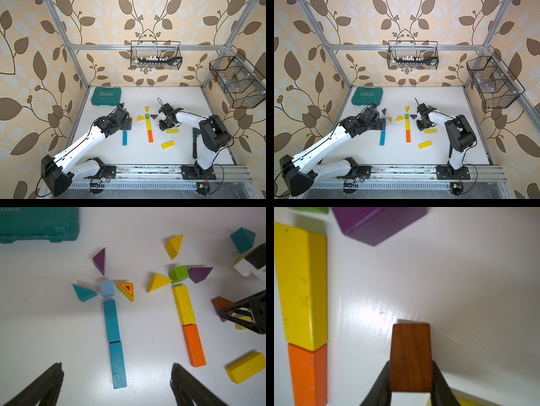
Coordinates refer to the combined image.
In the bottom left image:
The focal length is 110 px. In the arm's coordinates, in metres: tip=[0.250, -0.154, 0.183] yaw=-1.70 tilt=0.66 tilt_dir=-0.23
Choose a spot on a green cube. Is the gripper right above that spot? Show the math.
Green cube: at (179, 273)
Going straight down, the gripper lands at: (111, 344)
Offset right in the image: about 0.161 m
Offset up in the image: about 0.154 m
Image right, in the arm's axes = (cos(yaw), sin(yaw)) = (cos(-1.70), sin(-1.70)) = (-0.129, -0.992)
Image up, in the arm's axes = (-sin(yaw), cos(yaw)) = (0.992, -0.129)
Move = offset right * image right + offset up * image up = 0.161 * (-0.129, -0.992) + 0.154 * (0.992, -0.129) = (0.132, -0.180) m
Goal = tip + move = (0.250, -0.154) + (0.132, -0.180) = (0.382, -0.334) m
Length of the move = sqrt(0.132^2 + (-0.180)^2) = 0.223 m
Lined up (within 0.02 m)? 0.223 >= 0.02, so no
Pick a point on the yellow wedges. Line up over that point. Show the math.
Yellow wedges: at (158, 282)
Going straight down, the gripper lands at: (111, 344)
Offset right in the image: about 0.109 m
Offset up in the image: about 0.132 m
Image right, in the arm's axes = (cos(yaw), sin(yaw)) = (cos(-1.70), sin(-1.70)) = (-0.129, -0.992)
Image up, in the arm's axes = (-sin(yaw), cos(yaw)) = (0.992, -0.129)
Move = offset right * image right + offset up * image up = 0.109 * (-0.129, -0.992) + 0.132 * (0.992, -0.129) = (0.117, -0.125) m
Goal = tip + move = (0.250, -0.154) + (0.117, -0.125) = (0.367, -0.279) m
Length of the move = sqrt(0.117^2 + (-0.125)^2) = 0.171 m
Lined up already (within 0.02 m)? 0.171 >= 0.02, so no
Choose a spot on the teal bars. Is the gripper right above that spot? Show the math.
Teal bars: at (111, 320)
Going straight down, the gripper lands at: (111, 344)
Offset right in the image: about -0.002 m
Offset up in the image: about 0.050 m
Image right, in the arm's axes = (cos(yaw), sin(yaw)) = (cos(-1.70), sin(-1.70)) = (-0.129, -0.992)
Image up, in the arm's axes = (-sin(yaw), cos(yaw)) = (0.992, -0.129)
Move = offset right * image right + offset up * image up = -0.002 * (-0.129, -0.992) + 0.050 * (0.992, -0.129) = (0.050, -0.004) m
Goal = tip + move = (0.250, -0.154) + (0.050, -0.004) = (0.300, -0.158) m
Length of the move = sqrt(0.050^2 + (-0.004)^2) = 0.050 m
Lined up (within 0.02 m)? 0.050 >= 0.02, so no
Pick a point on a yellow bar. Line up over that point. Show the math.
Yellow bar: at (184, 304)
Going straight down, the gripper lands at: (111, 344)
Offset right in the image: about 0.176 m
Offset up in the image: about 0.086 m
Image right, in the arm's axes = (cos(yaw), sin(yaw)) = (cos(-1.70), sin(-1.70)) = (-0.129, -0.992)
Image up, in the arm's axes = (-sin(yaw), cos(yaw)) = (0.992, -0.129)
Move = offset right * image right + offset up * image up = 0.176 * (-0.129, -0.992) + 0.086 * (0.992, -0.129) = (0.063, -0.186) m
Goal = tip + move = (0.250, -0.154) + (0.063, -0.186) = (0.313, -0.340) m
Length of the move = sqrt(0.063^2 + (-0.186)^2) = 0.196 m
Lined up already (within 0.02 m)? 0.196 >= 0.02, so no
